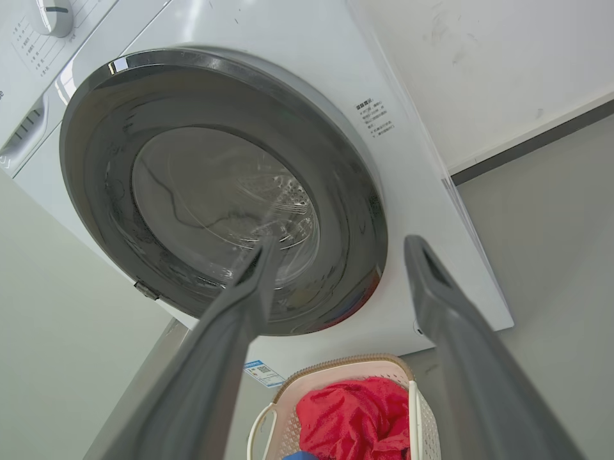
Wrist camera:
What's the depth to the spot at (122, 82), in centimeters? Close to 36.0cm.
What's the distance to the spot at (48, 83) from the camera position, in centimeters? Roughly 45.2cm from the viewpoint.
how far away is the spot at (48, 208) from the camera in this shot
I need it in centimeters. It's roughly 58.9cm from the lens.
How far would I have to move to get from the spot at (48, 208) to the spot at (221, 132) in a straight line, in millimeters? Roughly 391mm.
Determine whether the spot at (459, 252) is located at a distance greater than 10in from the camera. Yep
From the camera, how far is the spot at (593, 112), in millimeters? The depth is 810mm.
